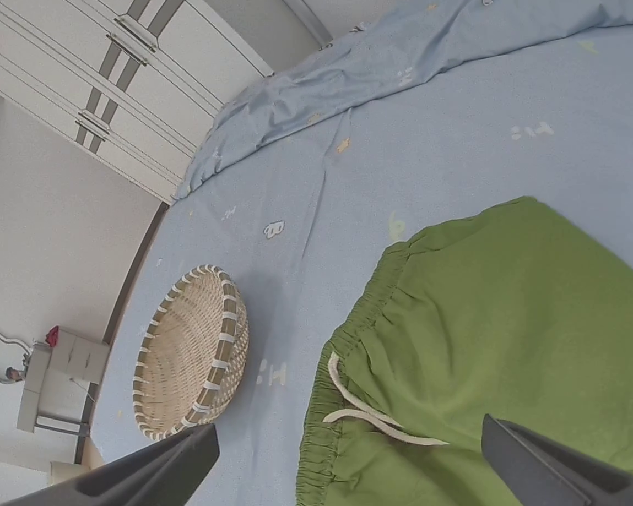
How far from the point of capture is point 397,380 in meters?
0.188

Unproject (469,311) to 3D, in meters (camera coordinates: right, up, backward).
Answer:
(0.110, -0.041, -0.185)

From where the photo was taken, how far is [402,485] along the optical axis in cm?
15.6

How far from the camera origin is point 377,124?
18.11 inches

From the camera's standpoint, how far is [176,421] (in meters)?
0.373

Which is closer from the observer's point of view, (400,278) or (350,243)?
(400,278)

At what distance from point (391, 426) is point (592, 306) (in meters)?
0.170

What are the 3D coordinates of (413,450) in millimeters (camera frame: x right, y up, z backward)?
(74, -153, -181)

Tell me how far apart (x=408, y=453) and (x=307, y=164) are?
488 mm

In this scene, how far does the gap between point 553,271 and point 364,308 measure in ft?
0.524

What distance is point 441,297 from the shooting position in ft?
0.719

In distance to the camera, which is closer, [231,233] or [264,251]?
[264,251]

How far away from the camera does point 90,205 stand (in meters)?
2.551

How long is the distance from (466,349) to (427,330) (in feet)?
0.128

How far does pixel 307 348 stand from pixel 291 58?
4.303 ft

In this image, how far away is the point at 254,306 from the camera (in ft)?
1.378

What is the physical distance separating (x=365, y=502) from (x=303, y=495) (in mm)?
55

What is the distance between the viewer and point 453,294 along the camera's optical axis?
0.208 metres

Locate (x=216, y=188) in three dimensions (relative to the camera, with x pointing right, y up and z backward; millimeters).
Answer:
(-302, 196, -841)

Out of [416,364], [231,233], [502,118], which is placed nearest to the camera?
[416,364]

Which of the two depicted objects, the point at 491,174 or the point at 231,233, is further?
the point at 231,233

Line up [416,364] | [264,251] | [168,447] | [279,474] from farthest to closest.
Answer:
1. [264,251]
2. [279,474]
3. [416,364]
4. [168,447]

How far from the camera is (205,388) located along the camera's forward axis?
11.07 inches
